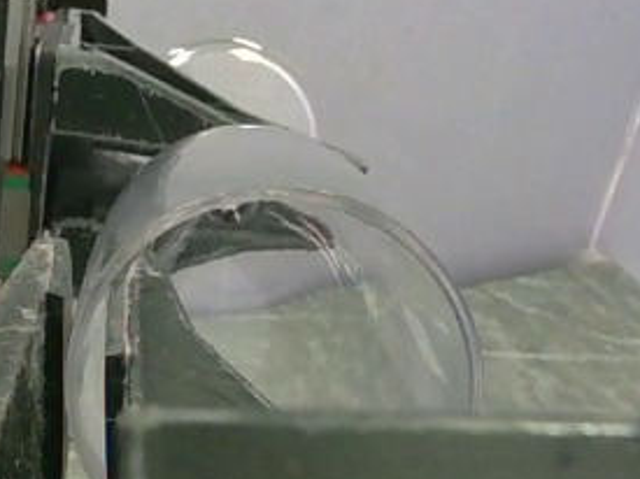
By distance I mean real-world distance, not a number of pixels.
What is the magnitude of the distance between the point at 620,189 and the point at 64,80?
785 millimetres

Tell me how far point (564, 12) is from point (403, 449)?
2.698 feet

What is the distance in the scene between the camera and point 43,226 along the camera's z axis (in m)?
0.244

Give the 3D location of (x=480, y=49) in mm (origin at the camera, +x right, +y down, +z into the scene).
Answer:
(120, -147, 798)

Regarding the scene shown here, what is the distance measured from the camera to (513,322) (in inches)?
33.76

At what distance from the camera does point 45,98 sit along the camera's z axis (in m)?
0.232

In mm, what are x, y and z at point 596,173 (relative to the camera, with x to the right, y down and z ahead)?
(236, -60, 934)

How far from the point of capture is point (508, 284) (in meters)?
0.901

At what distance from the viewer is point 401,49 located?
0.762 m

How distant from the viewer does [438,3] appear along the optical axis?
755mm

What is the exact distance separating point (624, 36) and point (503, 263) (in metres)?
0.219

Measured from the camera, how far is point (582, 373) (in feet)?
2.672

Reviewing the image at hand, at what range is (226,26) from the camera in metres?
0.680

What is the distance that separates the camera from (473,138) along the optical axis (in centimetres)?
84.3

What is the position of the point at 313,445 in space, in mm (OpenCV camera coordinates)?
(0, 7, 37)
